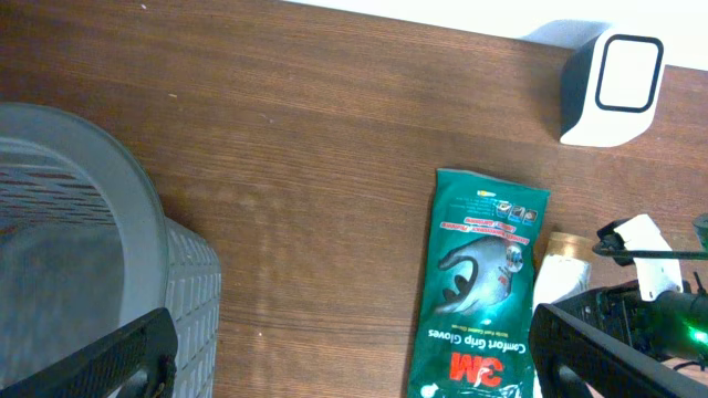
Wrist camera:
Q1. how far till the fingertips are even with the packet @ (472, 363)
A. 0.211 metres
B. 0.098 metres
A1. A

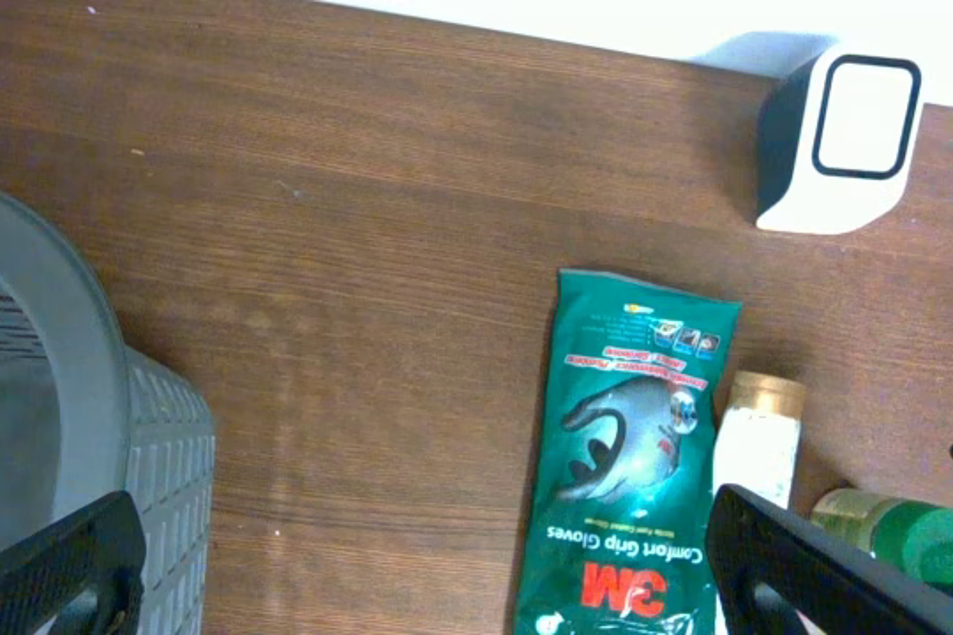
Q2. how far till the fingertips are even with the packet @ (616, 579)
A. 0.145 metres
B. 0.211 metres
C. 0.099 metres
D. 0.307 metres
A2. B

